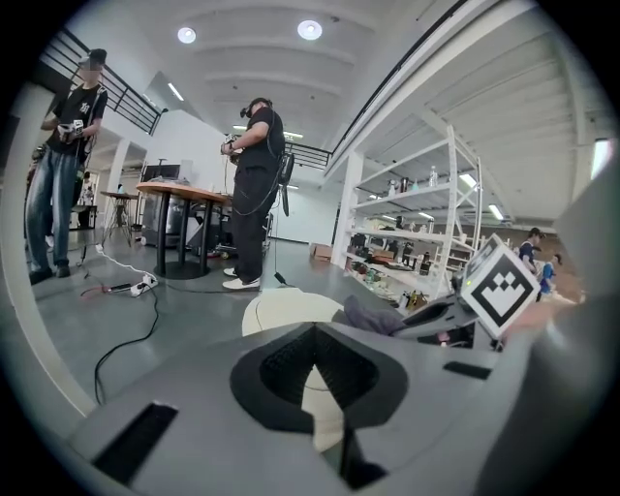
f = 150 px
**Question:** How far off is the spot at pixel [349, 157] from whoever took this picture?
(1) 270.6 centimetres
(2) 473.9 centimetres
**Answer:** (1)

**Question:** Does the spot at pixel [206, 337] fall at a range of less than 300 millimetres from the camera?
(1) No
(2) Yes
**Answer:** (1)

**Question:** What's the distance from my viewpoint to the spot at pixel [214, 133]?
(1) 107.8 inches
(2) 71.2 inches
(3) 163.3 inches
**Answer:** (1)

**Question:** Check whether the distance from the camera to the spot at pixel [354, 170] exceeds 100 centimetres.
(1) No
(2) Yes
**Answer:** (2)

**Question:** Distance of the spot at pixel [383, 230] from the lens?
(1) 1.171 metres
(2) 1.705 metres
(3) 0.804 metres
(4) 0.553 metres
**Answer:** (2)

